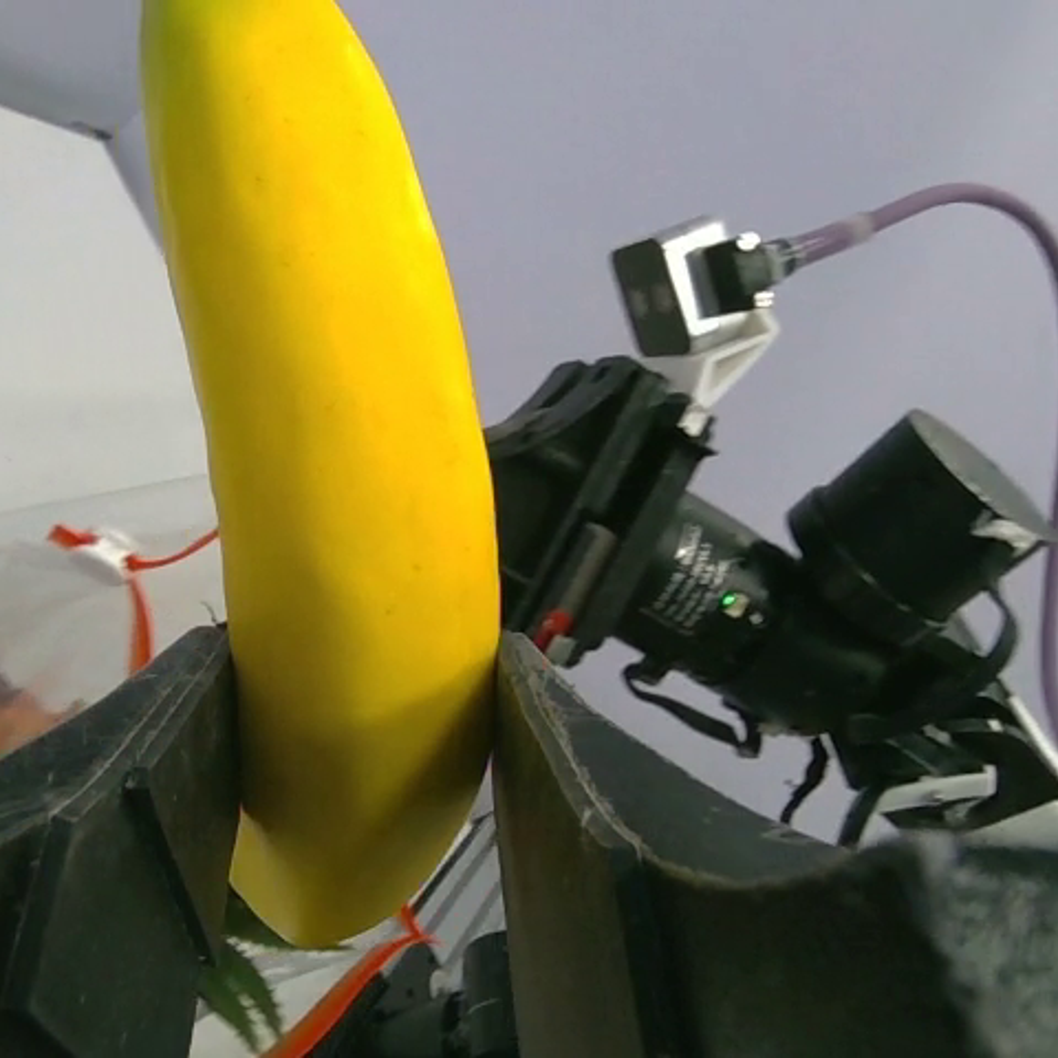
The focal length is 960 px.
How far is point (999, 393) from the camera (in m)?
0.695
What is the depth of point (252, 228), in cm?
10.8
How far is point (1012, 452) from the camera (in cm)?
70.1
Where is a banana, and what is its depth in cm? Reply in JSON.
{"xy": [303, 247], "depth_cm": 10.9}
